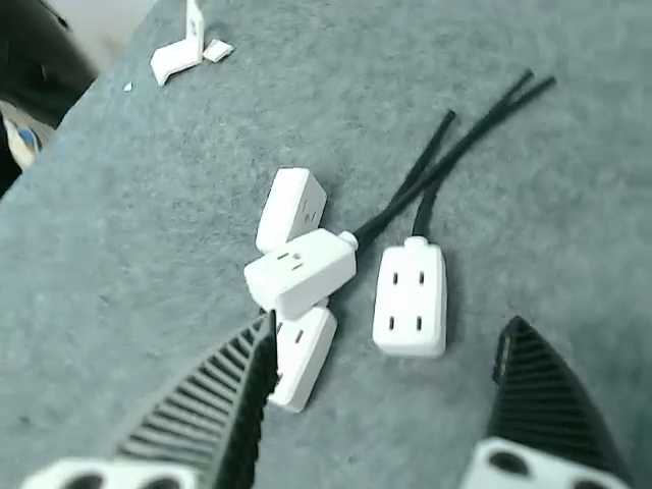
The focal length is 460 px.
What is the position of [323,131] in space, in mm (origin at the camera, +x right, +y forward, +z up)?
(0, 254, 63)

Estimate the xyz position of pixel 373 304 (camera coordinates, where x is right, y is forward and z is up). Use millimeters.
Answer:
(22, 206, -26)

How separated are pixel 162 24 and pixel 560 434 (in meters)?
0.36

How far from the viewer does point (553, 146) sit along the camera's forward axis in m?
0.21

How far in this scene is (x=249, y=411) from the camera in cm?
9.4

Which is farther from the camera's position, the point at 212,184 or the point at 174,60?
the point at 174,60

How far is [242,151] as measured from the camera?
266 millimetres

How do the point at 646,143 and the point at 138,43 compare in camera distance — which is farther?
the point at 138,43

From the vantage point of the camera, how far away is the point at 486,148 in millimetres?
221

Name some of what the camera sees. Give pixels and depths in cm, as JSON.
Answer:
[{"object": "white double outlet socket", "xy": [410, 299], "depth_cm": 18.4}, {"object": "grey carpet", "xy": [571, 153], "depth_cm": 20.7}]

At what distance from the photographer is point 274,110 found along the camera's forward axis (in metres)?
0.27

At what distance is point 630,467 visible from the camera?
15.7cm

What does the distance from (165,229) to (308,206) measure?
0.09 m

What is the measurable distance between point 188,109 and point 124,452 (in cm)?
25.3

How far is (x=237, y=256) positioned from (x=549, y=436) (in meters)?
0.18

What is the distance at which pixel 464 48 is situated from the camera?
0.25m

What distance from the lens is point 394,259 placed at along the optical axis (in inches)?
7.62
